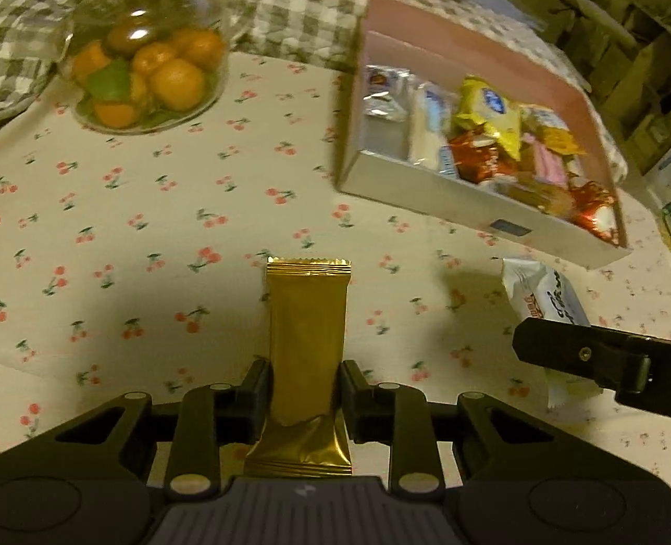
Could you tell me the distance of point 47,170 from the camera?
202mm

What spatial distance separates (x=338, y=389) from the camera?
144 millimetres

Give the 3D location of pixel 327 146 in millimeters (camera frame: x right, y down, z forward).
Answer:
(-5, -93, 274)

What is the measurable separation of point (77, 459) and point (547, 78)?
0.46m

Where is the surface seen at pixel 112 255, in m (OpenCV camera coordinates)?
(-0.122, -0.010, 0.187)

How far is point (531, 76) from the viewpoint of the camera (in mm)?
331

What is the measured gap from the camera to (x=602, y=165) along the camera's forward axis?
298mm

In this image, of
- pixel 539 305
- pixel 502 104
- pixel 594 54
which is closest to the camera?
pixel 539 305

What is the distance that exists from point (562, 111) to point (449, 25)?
167mm

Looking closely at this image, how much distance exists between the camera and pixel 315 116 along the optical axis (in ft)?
0.95

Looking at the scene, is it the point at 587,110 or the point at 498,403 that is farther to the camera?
the point at 587,110

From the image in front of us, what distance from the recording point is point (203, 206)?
22.0cm

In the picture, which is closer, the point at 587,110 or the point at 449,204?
the point at 449,204

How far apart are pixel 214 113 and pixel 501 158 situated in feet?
0.74

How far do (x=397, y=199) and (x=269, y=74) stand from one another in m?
0.17

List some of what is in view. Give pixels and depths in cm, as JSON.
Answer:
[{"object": "tablecloth", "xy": [109, 250], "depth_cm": 18.9}, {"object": "gold bar", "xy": [307, 338], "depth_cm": 15.5}]

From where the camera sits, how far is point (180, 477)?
5.9 centimetres

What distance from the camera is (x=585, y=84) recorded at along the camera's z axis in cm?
153.5
